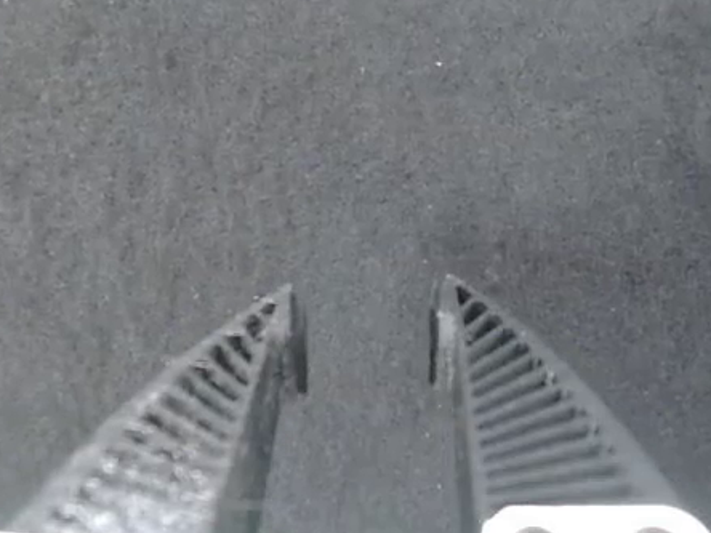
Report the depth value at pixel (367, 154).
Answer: About 191 mm
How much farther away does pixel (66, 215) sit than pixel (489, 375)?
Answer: About 83 mm
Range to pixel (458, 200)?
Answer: About 188 mm
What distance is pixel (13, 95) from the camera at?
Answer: About 199 mm
